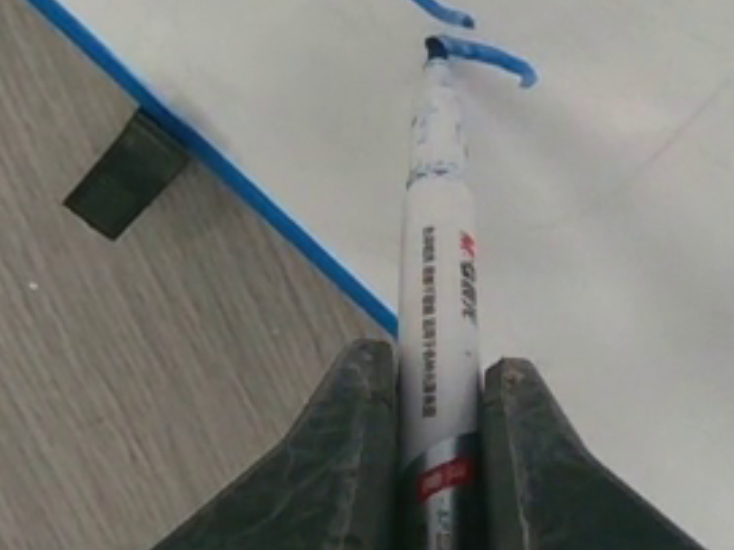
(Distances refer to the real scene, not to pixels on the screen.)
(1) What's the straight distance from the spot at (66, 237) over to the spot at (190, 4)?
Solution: Approximately 74 millimeters.
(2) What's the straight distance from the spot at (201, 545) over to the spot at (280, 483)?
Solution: Approximately 14 millimeters.
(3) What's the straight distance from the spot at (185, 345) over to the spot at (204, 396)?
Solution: Approximately 13 millimeters.
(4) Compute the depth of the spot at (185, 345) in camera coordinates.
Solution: Roughly 271 millimeters.
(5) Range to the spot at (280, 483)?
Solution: 102 millimeters, roughly.
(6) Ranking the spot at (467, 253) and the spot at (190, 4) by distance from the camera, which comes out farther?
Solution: It would be the spot at (190, 4).
